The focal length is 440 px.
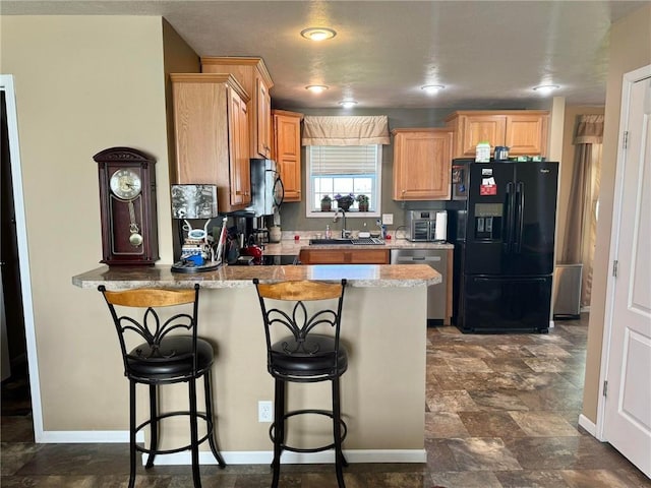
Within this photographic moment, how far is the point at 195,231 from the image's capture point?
2.41 meters

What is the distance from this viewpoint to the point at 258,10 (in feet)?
7.58

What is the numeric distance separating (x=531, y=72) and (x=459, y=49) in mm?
1016

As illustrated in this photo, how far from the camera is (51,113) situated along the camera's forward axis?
245cm

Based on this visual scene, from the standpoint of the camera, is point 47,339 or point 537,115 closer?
point 47,339

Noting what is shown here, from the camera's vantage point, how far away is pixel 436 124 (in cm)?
519

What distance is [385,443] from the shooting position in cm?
240

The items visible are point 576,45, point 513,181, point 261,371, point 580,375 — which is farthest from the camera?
point 513,181

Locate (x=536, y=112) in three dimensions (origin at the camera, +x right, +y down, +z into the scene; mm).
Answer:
(2241, -1399, 4660)

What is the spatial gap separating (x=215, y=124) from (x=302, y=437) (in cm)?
181

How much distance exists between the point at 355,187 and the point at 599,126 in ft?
9.49

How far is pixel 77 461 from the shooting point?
2.44 meters

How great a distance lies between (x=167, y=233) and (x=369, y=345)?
1.30 meters

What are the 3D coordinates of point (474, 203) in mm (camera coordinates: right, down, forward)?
(1523, -411, 4484)

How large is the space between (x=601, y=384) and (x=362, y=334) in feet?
4.96

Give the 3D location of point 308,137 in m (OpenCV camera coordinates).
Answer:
(-0.20, -1.24, 5.11)

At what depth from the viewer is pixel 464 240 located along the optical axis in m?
4.57

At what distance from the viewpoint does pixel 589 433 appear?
2.70m

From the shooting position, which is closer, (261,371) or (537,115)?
(261,371)

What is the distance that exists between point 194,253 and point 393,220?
3356 millimetres

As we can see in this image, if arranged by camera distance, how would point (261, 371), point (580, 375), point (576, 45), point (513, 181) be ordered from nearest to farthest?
point (261, 371) < point (576, 45) < point (580, 375) < point (513, 181)

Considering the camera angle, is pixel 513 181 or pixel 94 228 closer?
pixel 94 228

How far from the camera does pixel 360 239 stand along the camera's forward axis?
5.16 metres
